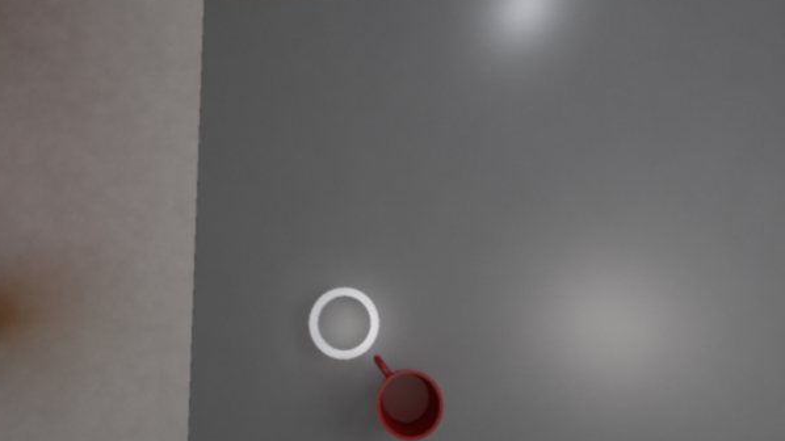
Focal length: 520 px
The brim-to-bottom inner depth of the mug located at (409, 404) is 0.077 m.
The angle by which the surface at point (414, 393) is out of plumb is 90°.
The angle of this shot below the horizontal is 78°.
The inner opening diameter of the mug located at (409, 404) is 0.076 m.
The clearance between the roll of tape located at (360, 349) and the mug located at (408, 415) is 0.016 m.
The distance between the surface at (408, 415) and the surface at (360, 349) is 0.113 m.
